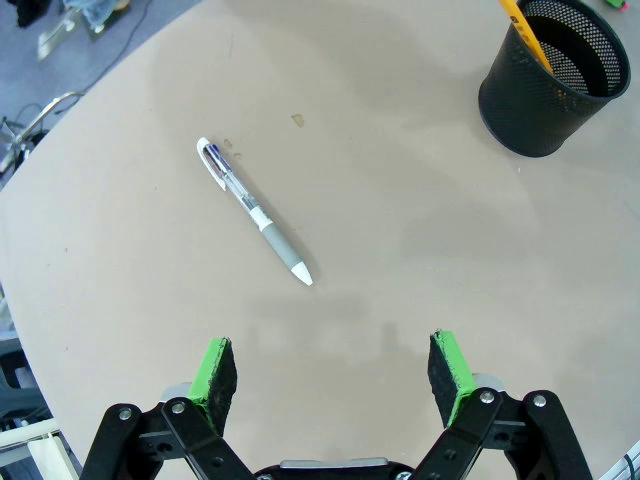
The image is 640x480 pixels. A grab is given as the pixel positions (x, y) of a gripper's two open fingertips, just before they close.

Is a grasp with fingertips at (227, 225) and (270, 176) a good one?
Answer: Yes

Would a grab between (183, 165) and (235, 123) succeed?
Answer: No

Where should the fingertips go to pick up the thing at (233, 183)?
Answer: [[235, 219], [269, 191]]

